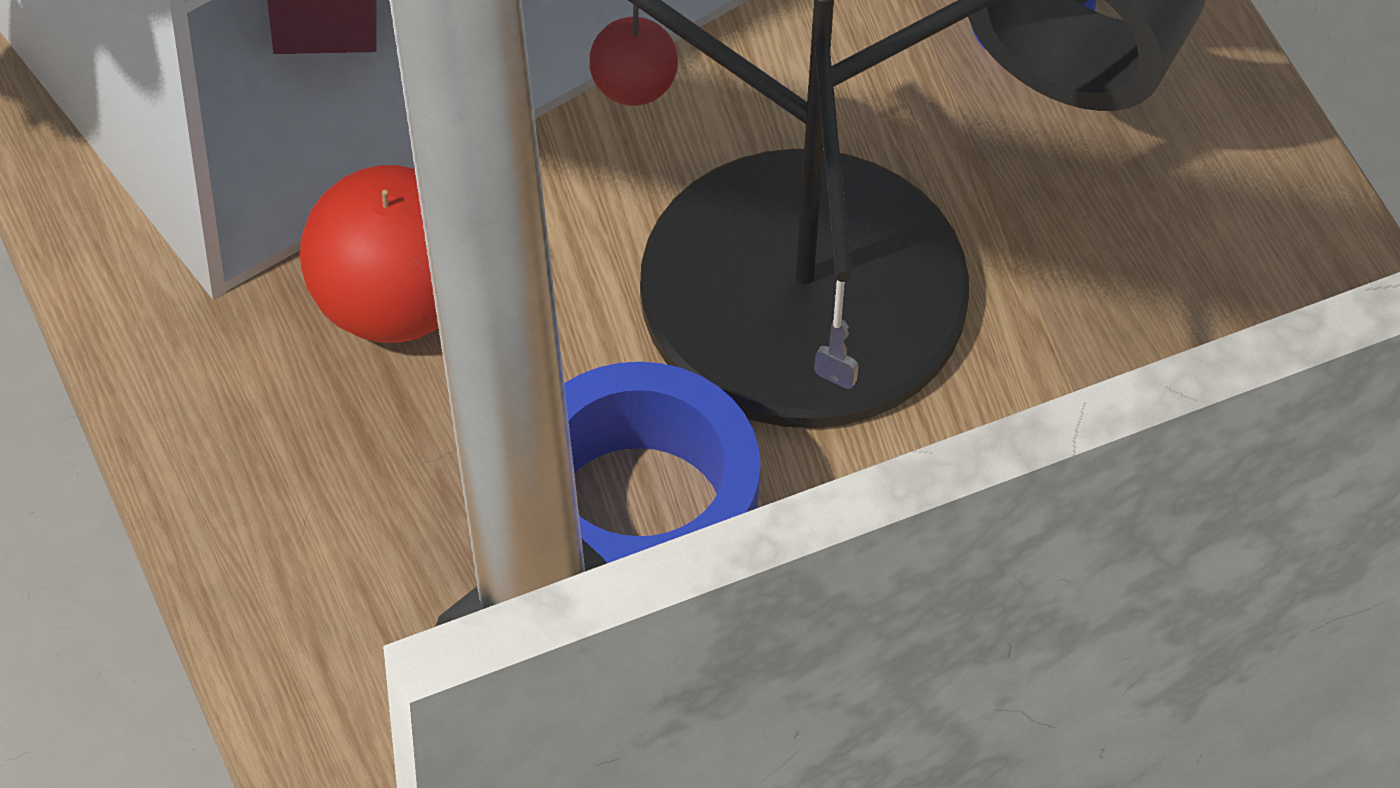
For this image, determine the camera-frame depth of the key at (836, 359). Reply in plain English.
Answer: The distance between the lens and the key at (836, 359) is 1.71m.
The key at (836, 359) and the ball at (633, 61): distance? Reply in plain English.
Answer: distance from the key at (836, 359) to the ball at (633, 61) is roughly 0.18m
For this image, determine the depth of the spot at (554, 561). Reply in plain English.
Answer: The spot at (554, 561) lies at roughly 1.60m from the camera.
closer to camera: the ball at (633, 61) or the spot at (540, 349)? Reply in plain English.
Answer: Weighing the ball at (633, 61) against the spot at (540, 349) for camera distance, the nearer is the spot at (540, 349).
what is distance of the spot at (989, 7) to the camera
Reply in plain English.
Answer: The spot at (989, 7) is at a depth of 1.86m.
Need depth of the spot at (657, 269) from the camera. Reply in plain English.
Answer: From the look of it, the spot at (657, 269) is 1.88m from the camera.
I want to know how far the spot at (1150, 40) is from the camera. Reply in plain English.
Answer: The estimated depth of the spot at (1150, 40) from the camera is 1.82m.
